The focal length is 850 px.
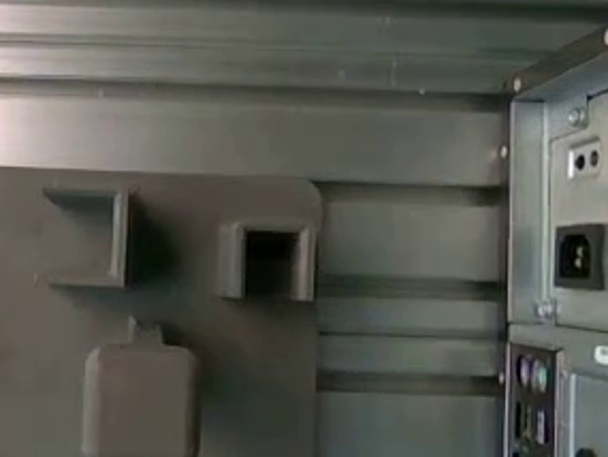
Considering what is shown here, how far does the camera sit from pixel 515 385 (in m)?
0.354

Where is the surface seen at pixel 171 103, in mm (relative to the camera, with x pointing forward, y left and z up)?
(356, 56, 53)

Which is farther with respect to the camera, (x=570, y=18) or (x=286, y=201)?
(x=570, y=18)

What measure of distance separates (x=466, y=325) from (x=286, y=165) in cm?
10.1

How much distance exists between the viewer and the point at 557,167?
1.176 ft

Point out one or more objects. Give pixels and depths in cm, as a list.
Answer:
- grey fixture tray [7, 366]: 33.1 cm

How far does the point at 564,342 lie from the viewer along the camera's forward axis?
0.319m

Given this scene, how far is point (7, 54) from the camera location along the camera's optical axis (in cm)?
34.5

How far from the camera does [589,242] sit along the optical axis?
32.7cm

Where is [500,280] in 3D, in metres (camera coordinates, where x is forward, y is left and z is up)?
(0.375, -0.081, -0.022)

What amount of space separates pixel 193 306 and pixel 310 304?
4.9 cm

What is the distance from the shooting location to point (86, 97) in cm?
35.0

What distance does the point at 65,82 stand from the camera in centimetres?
34.9

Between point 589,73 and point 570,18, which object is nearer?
point 589,73

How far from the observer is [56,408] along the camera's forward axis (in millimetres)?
334

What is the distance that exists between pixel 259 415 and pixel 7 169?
0.478 ft

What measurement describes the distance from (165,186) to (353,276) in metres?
0.088

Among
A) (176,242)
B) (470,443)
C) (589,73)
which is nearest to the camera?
(589,73)
